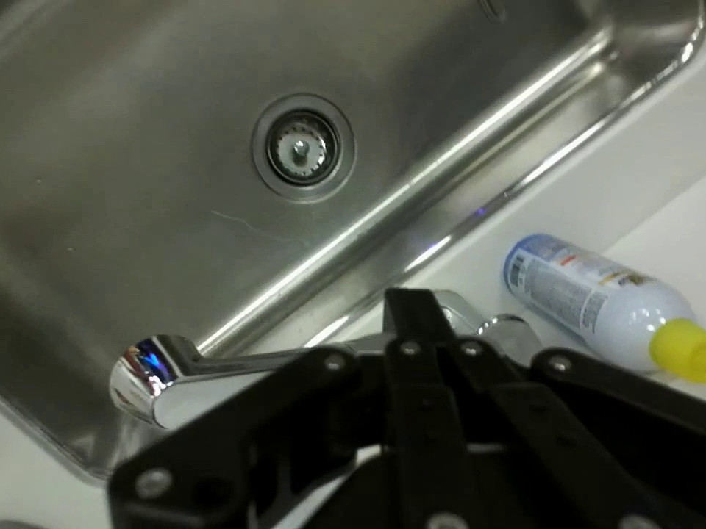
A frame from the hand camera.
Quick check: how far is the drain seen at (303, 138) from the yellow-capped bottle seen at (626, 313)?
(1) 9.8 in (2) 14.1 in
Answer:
2
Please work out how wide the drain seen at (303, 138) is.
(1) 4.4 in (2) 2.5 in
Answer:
1
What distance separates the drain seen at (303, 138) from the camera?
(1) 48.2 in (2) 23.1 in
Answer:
2
